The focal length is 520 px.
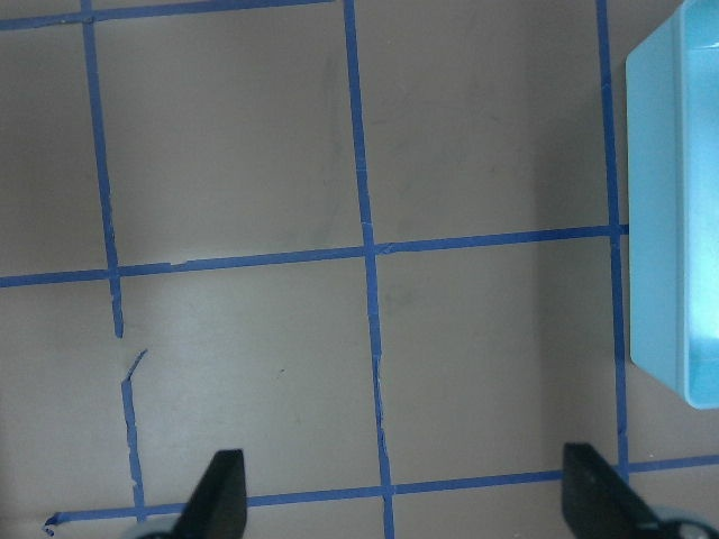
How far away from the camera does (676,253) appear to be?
42.1 cm

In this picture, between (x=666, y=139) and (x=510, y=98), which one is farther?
(x=510, y=98)

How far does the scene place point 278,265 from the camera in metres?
0.504

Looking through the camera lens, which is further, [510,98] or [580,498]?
[510,98]

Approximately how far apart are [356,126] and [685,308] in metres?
0.320

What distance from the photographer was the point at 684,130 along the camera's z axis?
0.403 m

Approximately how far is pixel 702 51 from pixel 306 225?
0.412 metres

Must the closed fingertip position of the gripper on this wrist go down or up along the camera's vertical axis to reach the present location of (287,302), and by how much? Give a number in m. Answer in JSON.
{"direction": "up", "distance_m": 0.026}

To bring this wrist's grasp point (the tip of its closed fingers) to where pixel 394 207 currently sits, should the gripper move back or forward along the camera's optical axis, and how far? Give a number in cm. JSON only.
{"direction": "forward", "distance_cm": 34.1}

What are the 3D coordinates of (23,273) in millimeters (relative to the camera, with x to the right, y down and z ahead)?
(-326, 4, 502)

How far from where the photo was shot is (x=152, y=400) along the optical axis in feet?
1.685

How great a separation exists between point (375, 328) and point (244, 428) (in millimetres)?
164

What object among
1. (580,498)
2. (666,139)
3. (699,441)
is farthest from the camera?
(699,441)

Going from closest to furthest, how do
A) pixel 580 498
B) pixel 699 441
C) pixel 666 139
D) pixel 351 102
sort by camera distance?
1. pixel 580 498
2. pixel 666 139
3. pixel 351 102
4. pixel 699 441

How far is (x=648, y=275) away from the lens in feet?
1.544

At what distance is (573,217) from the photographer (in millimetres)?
505

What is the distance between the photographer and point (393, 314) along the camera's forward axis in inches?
20.08

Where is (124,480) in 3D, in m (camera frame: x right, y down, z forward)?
(-0.237, 0.210, 0.520)

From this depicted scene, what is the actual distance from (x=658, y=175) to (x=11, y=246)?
0.595 meters

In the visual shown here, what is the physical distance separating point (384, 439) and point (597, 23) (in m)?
0.449

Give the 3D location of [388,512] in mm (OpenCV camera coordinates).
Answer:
(26, 245, 526)

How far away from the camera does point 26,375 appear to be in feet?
1.673

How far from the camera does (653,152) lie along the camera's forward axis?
0.452 meters

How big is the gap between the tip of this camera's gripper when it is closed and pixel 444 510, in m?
0.417

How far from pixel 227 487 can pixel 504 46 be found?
0.479 m

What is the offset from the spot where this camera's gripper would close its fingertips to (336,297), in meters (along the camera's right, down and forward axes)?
(-0.036, -0.031, 0.347)
